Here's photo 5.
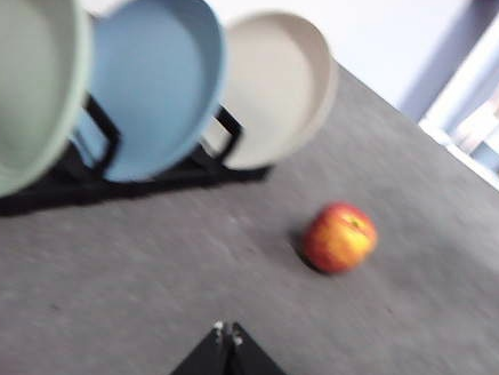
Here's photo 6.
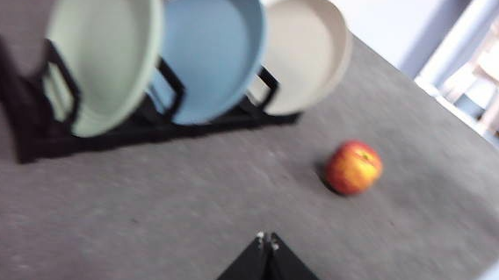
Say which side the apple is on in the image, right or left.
Right.
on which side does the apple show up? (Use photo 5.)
Right.
